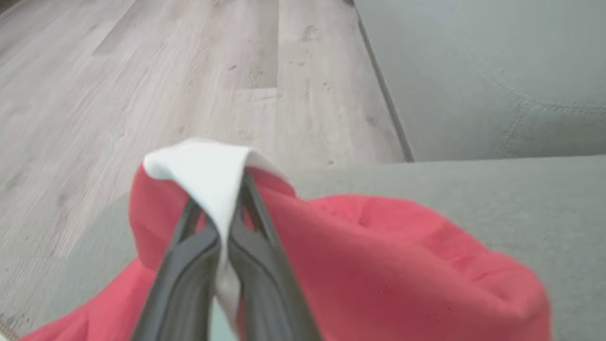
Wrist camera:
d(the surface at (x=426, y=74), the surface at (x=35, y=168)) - 94.2 centimeters
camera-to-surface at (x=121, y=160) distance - 94.8 centimeters
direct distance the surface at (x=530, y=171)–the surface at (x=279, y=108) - 79.4 centimeters
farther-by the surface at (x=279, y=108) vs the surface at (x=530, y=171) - 72.9 centimeters
